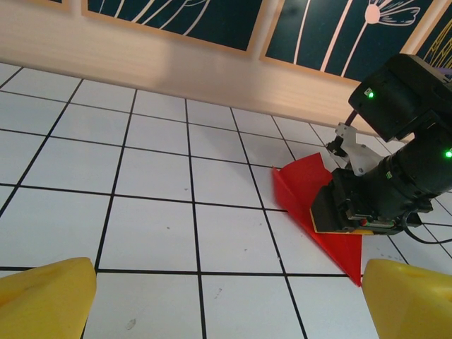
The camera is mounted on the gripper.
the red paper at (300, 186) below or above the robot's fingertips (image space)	above
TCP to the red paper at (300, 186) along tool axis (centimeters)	29.4
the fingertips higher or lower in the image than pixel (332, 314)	higher
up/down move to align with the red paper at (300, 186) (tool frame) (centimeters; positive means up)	-13.4
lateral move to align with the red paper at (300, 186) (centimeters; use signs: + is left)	-11.0
